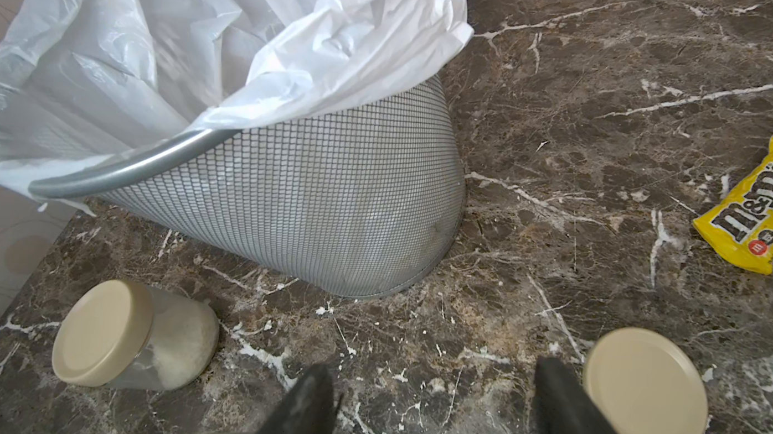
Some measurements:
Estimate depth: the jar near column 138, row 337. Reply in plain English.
The distance between the lens and the jar near column 138, row 337 is 32.5 centimetres.
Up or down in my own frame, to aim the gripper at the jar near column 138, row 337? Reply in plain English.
In the gripper's own frame, the vertical direction toward the jar near column 138, row 337 is down.
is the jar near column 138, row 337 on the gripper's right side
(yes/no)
no
